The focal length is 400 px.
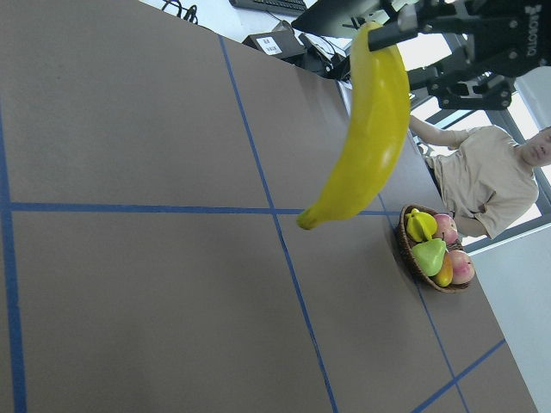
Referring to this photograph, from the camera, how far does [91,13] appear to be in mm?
601

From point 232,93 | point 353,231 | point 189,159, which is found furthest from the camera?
point 353,231

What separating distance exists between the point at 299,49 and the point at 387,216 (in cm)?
53.8

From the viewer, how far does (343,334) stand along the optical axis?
677 mm

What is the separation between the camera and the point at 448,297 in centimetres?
100.4

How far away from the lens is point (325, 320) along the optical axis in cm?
66.2

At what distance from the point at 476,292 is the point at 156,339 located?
99.3cm

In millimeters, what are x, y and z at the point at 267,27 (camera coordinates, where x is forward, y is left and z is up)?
(1200, 25, 545)

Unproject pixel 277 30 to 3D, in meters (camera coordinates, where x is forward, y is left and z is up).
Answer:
(1.166, -0.006, 0.519)

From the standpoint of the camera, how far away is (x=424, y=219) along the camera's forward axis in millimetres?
971

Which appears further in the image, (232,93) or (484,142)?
(484,142)

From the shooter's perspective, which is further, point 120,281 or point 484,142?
point 484,142

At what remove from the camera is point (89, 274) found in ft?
1.426

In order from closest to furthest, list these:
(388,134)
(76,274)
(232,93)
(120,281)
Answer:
(388,134) → (76,274) → (120,281) → (232,93)

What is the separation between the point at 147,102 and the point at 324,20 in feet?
2.091

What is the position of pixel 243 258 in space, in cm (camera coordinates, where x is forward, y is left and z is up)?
(59.7, 4.8, -7.5)

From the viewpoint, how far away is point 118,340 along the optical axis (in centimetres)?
42.5

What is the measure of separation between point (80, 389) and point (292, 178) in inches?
19.82

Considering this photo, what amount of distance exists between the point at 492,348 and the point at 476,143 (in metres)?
1.287

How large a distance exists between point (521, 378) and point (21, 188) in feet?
4.143

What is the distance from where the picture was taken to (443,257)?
0.918 metres

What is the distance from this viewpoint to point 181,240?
1.757ft

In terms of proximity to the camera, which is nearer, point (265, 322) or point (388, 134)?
point (388, 134)
